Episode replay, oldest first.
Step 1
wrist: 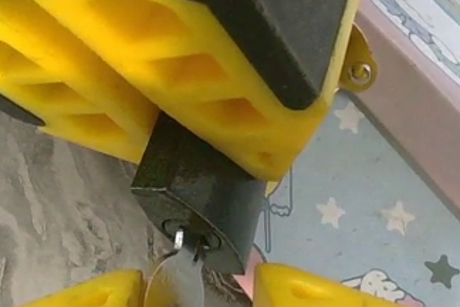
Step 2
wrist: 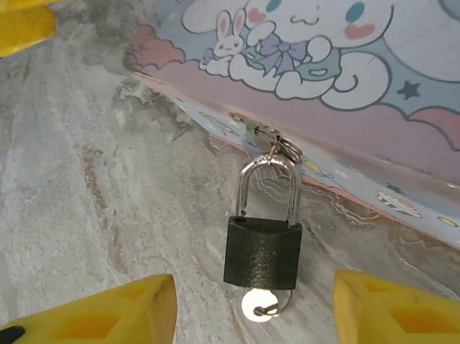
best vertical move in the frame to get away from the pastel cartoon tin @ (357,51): down
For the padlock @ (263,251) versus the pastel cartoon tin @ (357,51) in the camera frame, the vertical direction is down.
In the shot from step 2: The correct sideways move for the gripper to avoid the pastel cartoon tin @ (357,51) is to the left.
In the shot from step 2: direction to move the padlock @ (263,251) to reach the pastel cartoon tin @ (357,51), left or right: right
